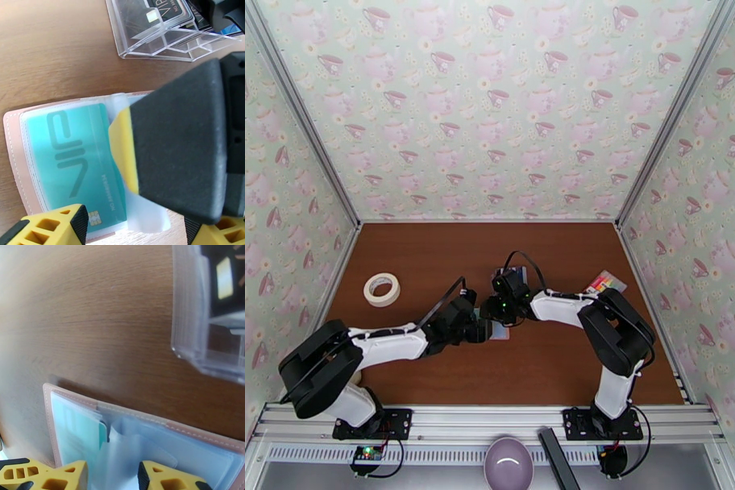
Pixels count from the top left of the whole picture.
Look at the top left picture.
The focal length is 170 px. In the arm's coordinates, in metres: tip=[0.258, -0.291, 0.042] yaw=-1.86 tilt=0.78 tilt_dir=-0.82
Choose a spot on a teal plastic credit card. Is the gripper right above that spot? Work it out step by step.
Teal plastic credit card: at (73, 161)
Spot straight below the gripper: (121, 197)
Gap right in the image ≈ -0.037 m
Gap up in the image ≈ 0.029 m
Image right, in the arm's axes = (cos(yaw), sin(yaw)) = (cos(-1.86), sin(-1.86)) = (-0.285, -0.958)
Image up, in the arm's axes = (-sin(yaw), cos(yaw)) = (0.958, -0.285)
Move = gap right × image right + gap up × image up = -0.037 × (-0.285, -0.958) + 0.029 × (0.958, -0.285) = (0.038, 0.027) m
Goal = tip + move = (0.258, -0.291) + (0.038, 0.027) = (0.296, -0.264) m
Distance to move = √(0.038² + 0.027²) = 0.047 m
Lined up (within 0.02 m)? 0.047 ≥ 0.02, so no
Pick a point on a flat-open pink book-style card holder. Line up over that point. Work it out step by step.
Flat-open pink book-style card holder: at (15, 161)
Spot straight below the gripper: (121, 197)
Gap right in the image ≈ -0.080 m
Gap up in the image ≈ 0.025 m
Image right, in the arm's axes = (cos(yaw), sin(yaw)) = (cos(-1.86), sin(-1.86)) = (-0.285, -0.958)
Image up, in the arm's axes = (-sin(yaw), cos(yaw)) = (0.958, -0.285)
Move = gap right × image right + gap up × image up = -0.080 × (-0.285, -0.958) + 0.025 × (0.958, -0.285) = (0.047, 0.070) m
Goal = tip + move = (0.258, -0.291) + (0.047, 0.070) = (0.305, -0.221) m
Distance to move = √(0.047² + 0.070²) = 0.084 m
Lined up already (within 0.02 m)? 0.084 ≥ 0.02, so no
